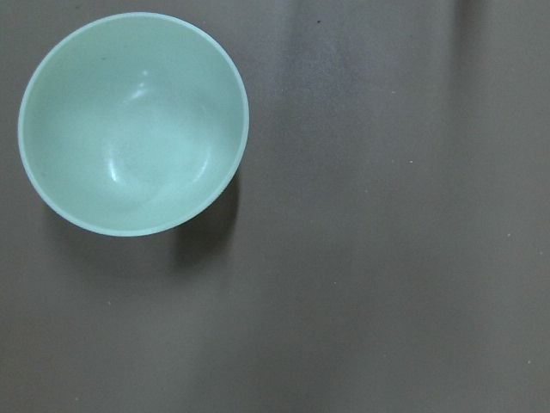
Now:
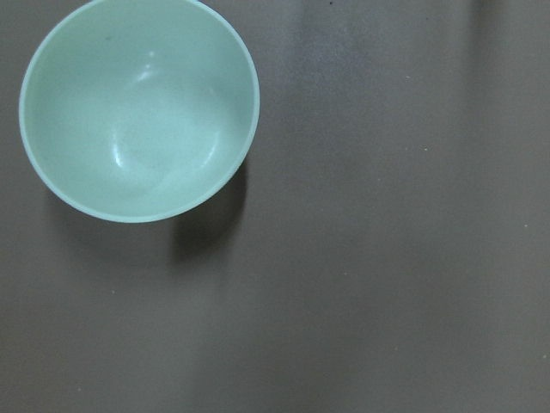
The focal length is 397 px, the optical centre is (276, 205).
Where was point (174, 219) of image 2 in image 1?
[168, 232]
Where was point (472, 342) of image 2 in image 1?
[459, 349]
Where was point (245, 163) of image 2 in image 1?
[237, 177]
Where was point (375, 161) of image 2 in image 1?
[362, 173]
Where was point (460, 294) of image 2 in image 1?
[447, 302]
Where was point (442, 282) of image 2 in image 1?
[429, 290]
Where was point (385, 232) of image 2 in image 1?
[373, 242]
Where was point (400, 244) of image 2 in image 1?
[387, 254]
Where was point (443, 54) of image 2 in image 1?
[427, 70]
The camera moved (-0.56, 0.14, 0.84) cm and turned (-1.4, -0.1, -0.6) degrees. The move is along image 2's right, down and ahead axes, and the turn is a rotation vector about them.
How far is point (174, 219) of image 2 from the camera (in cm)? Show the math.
Match in image 1: (168, 232)
Lens distortion: small
With the camera's turn undone = (168, 232) rotated by (1.4, 0.1, 0.6) degrees = (169, 221)
Shift in x = 169 - 174 = -5 px, too small to triangulate
Depth by eye ≈ 26.9 cm
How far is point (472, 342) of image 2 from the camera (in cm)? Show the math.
Match in image 1: (459, 349)
Lens distortion: small
With the camera's turn undone = (459, 349) rotated by (1.4, 0.1, 0.6) degrees = (457, 340)
Shift in x = 457 - 472 = -15 px
Pixels from centre = 457 - 276 = 181 px
Depth = (focal length · move right - pixels from centre · move ahead) / shift = (397 · (-0.56) - 181 · 0.84) / (-15) = (-222.32 - 152.04) / (-15) = -374.36 / (-15) = 25.0 cm
